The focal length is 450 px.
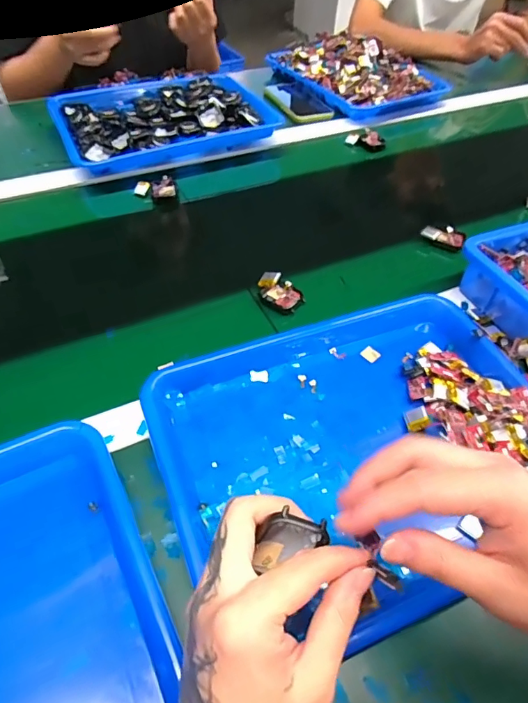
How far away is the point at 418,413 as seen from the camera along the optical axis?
39.2cm

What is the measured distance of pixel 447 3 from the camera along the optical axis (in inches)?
40.82

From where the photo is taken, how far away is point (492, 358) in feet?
1.416

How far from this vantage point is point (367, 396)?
1.379ft

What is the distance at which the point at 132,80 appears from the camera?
0.808 metres

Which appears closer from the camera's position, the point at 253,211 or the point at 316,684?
the point at 316,684

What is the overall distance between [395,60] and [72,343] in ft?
3.168

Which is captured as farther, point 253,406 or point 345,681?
point 253,406

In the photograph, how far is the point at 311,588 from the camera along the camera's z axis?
20.5 cm

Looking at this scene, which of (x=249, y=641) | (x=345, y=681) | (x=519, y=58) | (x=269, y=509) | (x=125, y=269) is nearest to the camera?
(x=249, y=641)

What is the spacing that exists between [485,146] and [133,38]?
2.976 feet

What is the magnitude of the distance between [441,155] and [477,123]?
207mm

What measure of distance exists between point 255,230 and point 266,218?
0.039m

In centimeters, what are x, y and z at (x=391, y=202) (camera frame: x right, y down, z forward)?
(36.1, -42.4, 127.3)

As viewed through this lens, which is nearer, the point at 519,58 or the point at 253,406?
the point at 253,406

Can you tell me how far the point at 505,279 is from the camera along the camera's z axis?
443mm

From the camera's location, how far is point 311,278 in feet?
2.248

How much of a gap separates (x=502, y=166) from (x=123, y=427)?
4.115 ft

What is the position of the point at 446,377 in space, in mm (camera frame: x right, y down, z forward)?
(171, 24, 420)

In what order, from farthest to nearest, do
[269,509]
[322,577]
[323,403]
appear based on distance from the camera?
[323,403], [269,509], [322,577]

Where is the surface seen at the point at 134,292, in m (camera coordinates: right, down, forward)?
(-0.343, -0.156, 1.192)

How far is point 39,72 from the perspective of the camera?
792 millimetres

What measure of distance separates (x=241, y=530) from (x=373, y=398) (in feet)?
0.758
